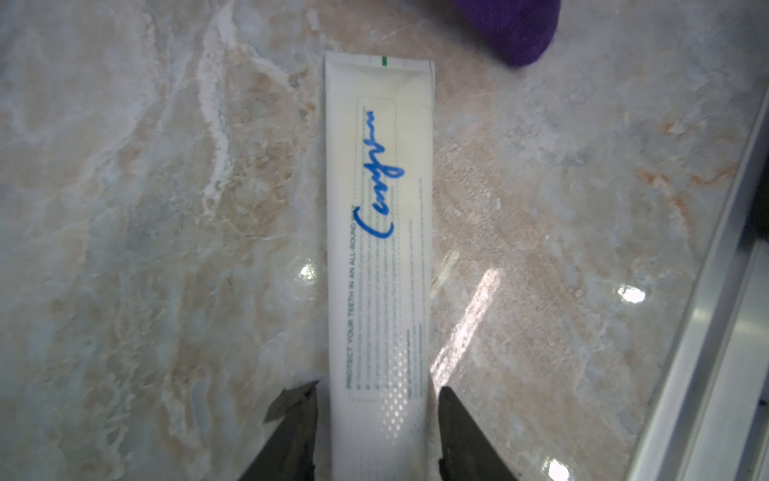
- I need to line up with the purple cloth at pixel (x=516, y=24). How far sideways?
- 0.058 m right.
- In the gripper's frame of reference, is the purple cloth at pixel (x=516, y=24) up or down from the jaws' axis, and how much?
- 0.114 m up.
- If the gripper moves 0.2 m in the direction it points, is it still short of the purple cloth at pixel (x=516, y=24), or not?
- No.
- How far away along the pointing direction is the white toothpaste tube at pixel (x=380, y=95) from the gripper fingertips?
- 0.069 m.
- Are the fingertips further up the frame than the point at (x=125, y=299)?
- No.
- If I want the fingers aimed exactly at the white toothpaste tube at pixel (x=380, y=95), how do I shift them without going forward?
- 0.000 m left and 0.088 m up.
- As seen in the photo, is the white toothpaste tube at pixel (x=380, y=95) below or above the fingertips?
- Above.
